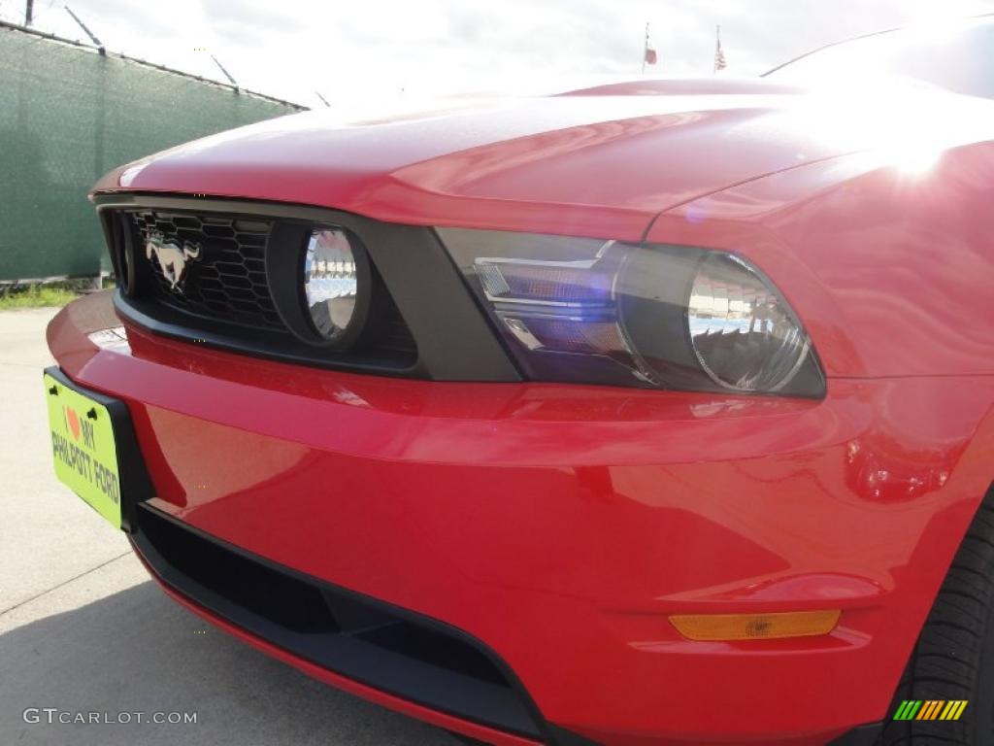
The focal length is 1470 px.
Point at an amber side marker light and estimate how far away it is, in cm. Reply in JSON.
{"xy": [755, 625], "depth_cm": 137.3}
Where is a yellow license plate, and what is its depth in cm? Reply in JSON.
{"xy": [84, 449], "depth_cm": 178.0}
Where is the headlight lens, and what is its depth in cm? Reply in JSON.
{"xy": [635, 313], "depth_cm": 142.4}
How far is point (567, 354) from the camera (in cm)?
144.9
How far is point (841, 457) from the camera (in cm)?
134.6
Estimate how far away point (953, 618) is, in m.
1.444
